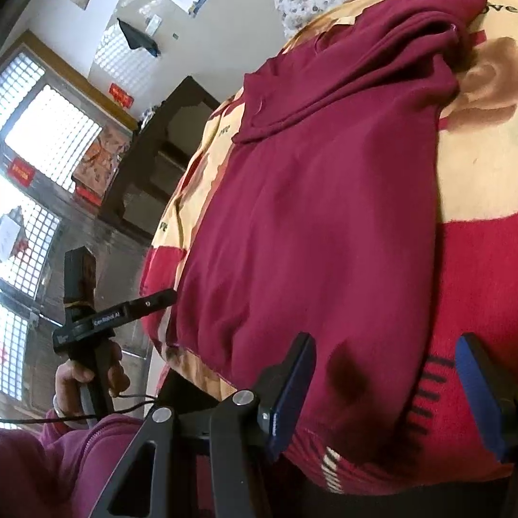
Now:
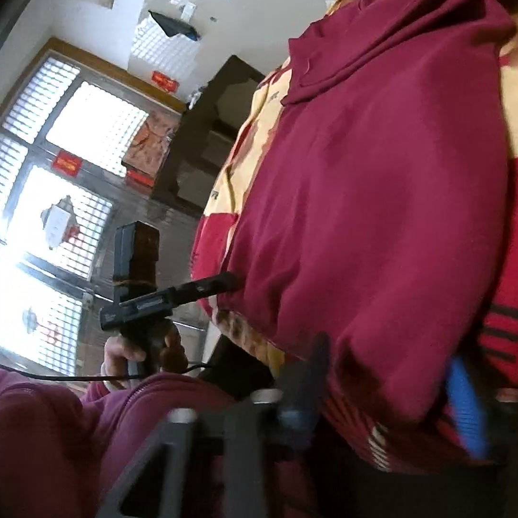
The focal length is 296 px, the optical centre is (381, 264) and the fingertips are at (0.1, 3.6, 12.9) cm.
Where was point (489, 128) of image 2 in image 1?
[422, 196]
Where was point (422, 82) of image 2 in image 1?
[367, 141]
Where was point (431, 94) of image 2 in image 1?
[373, 155]
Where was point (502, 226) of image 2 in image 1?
[430, 288]
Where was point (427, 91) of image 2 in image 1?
[370, 151]
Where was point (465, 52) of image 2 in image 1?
[408, 115]
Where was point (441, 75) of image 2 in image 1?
[384, 137]
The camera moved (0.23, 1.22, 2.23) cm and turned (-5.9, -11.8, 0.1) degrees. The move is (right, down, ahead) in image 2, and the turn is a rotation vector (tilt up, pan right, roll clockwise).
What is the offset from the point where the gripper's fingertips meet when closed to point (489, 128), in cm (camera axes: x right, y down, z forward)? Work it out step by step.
Match in image 1: (422, 196)
Lens distortion: too large to triangulate
Estimated depth ≈ 12.7 cm
Right of the camera ≈ 5.3 cm
Down from the camera ≈ -6.7 cm
From the fingertips = (right, down, depth) - fingertips = (5.3, -6.7, 12.7) - (0.1, 3.6, 12.9) = (5.2, -10.3, -0.2) cm
Between the fingers? no
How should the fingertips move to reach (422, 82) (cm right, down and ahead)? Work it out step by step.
Match in image 1: (367, 141)
Lens distortion: too large to triangulate
Estimated depth ≈ 15.0 cm
Right of the camera ≈ 2.5 cm
Down from the camera ≈ -10.8 cm
From the fingertips = (right, down, depth) - fingertips = (2.5, -10.8, 15.0) - (0.1, 3.6, 12.9) = (2.4, -14.4, 2.1) cm
Between the fingers? no
